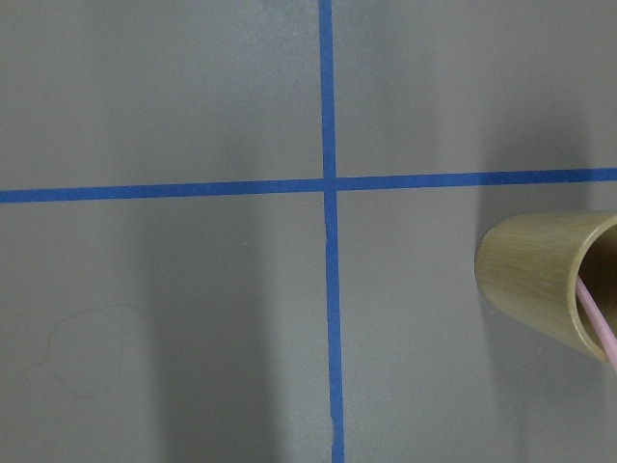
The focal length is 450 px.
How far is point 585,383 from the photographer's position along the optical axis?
34.2cm

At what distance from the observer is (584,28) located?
13.27 inches

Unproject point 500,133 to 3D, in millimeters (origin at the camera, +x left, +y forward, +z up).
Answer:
(-146, 340, 74)

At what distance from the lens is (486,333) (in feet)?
1.126

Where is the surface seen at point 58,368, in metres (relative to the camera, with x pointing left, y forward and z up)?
(0.200, 0.354, -0.110)

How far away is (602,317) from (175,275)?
0.283 meters

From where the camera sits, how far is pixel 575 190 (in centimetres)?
33.9

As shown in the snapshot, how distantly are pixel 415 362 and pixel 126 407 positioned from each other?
230mm

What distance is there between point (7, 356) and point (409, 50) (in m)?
0.398

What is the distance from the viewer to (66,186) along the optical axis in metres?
0.351

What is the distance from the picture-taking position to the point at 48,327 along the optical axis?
1.160ft

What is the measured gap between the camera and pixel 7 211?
353mm

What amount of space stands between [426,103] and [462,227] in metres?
0.099

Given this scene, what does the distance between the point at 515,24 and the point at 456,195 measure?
0.137m

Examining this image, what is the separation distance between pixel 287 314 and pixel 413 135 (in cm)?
16.9

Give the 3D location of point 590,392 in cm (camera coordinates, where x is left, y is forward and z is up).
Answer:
(-21.6, 34.2, -12.5)

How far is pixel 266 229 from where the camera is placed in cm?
34.7

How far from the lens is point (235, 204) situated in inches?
13.68
